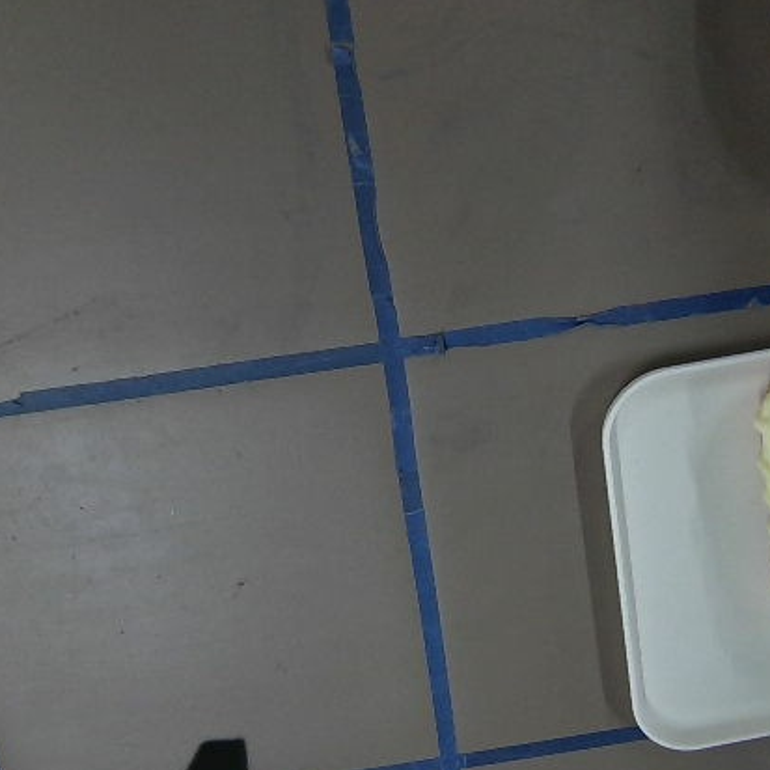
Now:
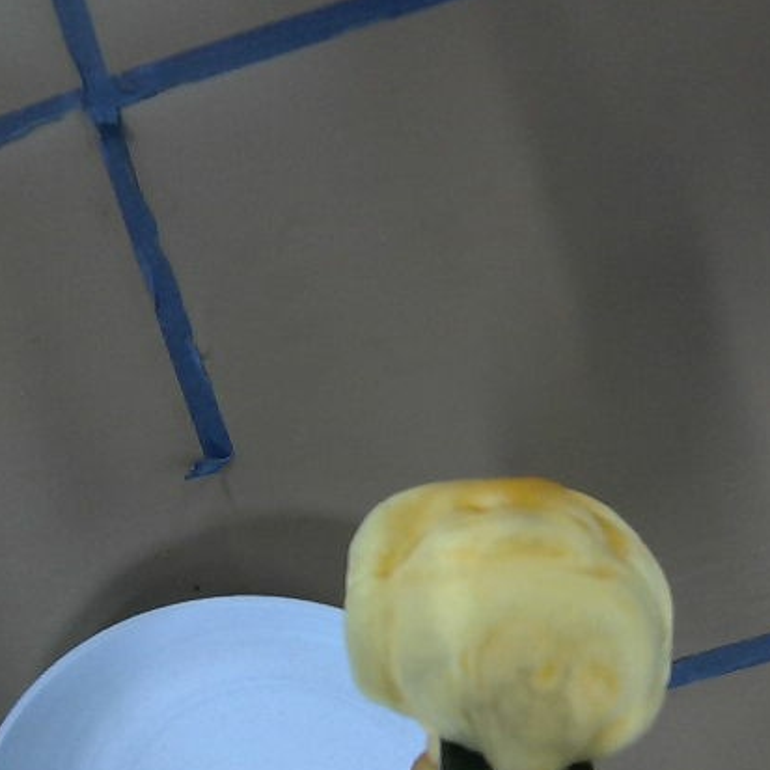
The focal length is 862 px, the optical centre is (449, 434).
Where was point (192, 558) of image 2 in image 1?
out of view
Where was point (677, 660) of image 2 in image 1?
[143, 376]
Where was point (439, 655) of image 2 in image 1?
out of view
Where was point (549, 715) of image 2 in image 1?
moved
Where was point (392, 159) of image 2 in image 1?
out of view
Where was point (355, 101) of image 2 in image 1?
out of view
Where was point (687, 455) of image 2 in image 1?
[155, 220]
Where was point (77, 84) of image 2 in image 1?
out of view
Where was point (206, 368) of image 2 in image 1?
out of view
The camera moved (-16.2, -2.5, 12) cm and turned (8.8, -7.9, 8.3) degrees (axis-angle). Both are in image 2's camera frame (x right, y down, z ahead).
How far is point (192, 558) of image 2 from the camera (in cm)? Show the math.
Same point in image 1: out of view, so can't triangulate
Estimated depth ≈ 29.5 cm
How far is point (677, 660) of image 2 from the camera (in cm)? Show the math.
Same point in image 1: (143, 376)
Lens distortion: small
Corrected for the turn = (143, 376) rotated by (-8.8, 7.9, -8.3) degrees = (274, 543)
Parallax in x = 274 - 677 = -403 px
Pixels from centre = 274 - 449 = -175 px
Depth = (focal length × move right - pixels from centre × move ahead) / parallax = (862 × (-16.2) - (-175) × 12) / (-403) = (-13964.4 - (-2100)) / (-403) = -11864.4 / (-403) = 29.4 cm
